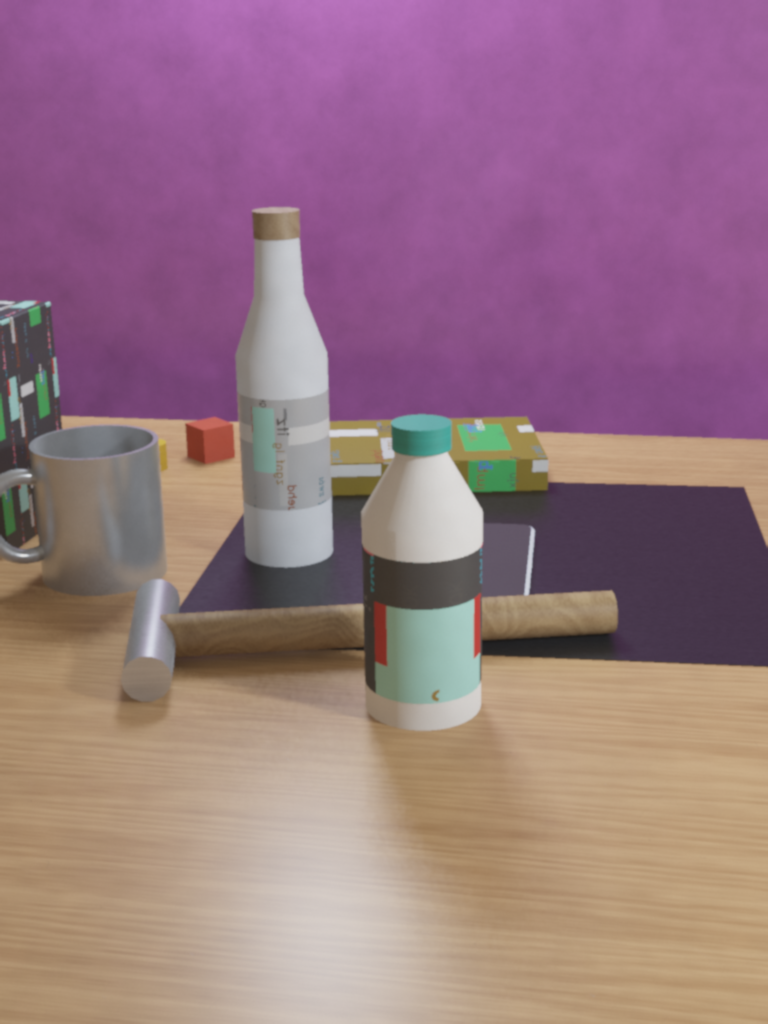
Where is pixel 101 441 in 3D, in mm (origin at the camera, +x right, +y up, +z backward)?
(-190, 47, -925)

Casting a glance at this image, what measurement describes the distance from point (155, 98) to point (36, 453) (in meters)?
0.63

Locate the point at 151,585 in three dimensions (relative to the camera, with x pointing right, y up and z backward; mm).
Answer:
(-139, -44, -820)

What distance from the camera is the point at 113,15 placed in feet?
4.43

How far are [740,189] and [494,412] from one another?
322mm

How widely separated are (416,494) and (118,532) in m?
0.27

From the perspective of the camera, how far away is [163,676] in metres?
0.73

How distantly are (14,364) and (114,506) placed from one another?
0.15 metres

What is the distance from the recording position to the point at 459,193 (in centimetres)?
134.6

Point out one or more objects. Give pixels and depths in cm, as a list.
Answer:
- hammer (319, 629): 77.8 cm

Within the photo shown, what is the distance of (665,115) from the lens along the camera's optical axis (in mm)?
1289

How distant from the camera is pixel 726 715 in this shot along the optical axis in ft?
2.33

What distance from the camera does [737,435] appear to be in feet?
4.51

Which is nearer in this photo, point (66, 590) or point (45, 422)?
point (66, 590)

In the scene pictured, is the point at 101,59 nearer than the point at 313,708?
No

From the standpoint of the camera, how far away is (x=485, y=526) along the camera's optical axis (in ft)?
3.16

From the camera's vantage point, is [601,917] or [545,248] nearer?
[601,917]

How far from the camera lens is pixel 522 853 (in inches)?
23.39
